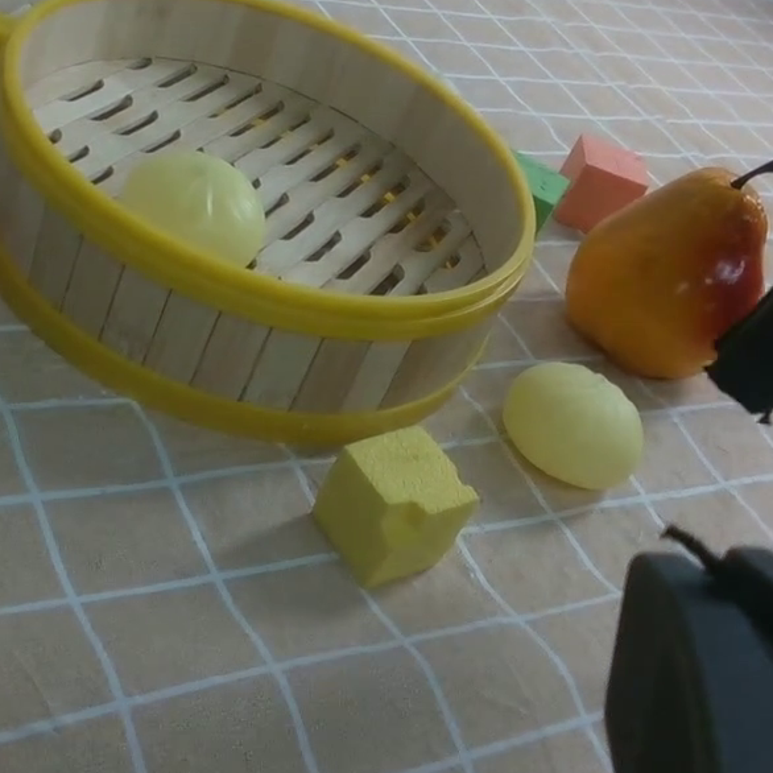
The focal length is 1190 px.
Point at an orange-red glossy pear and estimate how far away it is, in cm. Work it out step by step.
Pixel: (660, 268)
Edges: (654, 379), (676, 180)
Span in pixels = √((676 − 654)² + (379 − 180)²) = 200 px
Actual span ≈ 8.7 cm
Depth = focal length × actual span / span in pixels = 1190 × 8.7 / 200 = 51.8 cm
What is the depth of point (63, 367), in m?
0.431
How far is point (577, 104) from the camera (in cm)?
77.5
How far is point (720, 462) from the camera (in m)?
0.514
